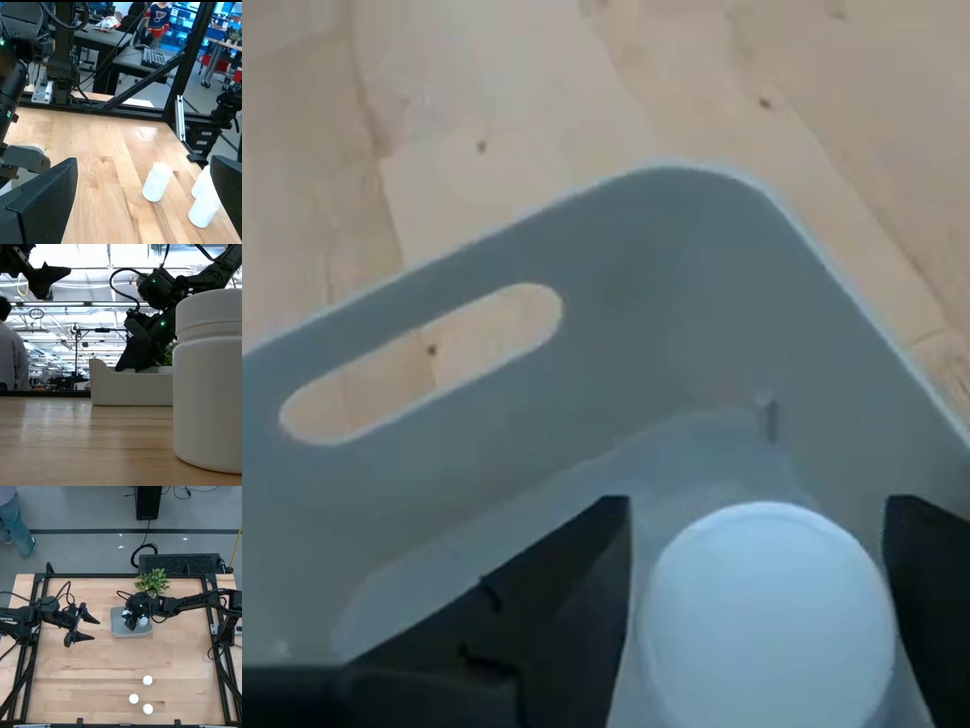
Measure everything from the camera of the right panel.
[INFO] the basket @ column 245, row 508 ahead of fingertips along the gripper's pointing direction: 0.028m.
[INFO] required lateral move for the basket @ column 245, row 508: Left.
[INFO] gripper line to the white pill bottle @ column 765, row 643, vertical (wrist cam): Down by 0.004m.
